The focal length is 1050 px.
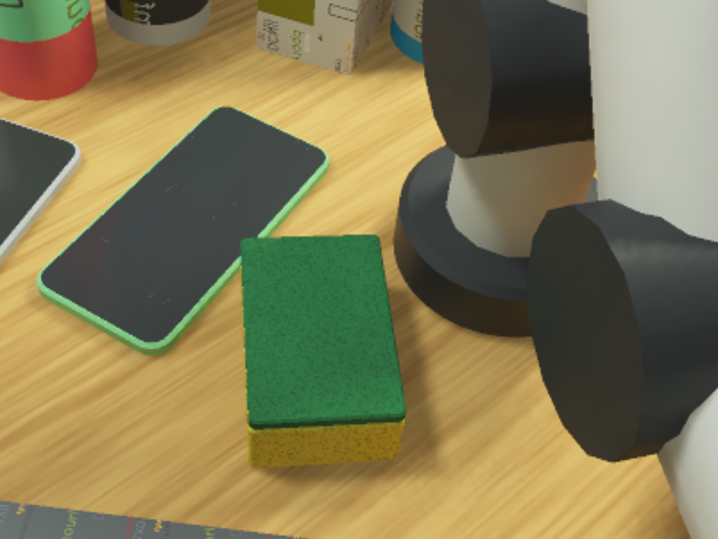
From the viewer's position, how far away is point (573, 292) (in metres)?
0.33

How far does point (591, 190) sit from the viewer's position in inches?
19.99

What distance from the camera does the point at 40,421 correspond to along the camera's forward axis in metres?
0.44

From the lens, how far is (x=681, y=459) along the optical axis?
1.005 feet

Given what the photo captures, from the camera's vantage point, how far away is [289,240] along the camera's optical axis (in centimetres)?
47.0

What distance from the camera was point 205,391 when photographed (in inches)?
18.12

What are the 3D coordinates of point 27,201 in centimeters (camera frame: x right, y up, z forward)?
(-16.1, 3.3, 51.1)

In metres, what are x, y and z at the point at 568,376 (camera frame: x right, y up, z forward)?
(0.068, -0.035, 0.342)

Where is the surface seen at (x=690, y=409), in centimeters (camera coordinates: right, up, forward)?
(9.4, -4.0, 30.1)

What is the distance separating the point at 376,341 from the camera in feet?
1.44

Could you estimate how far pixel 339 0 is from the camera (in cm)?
56.5

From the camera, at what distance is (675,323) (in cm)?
29.1
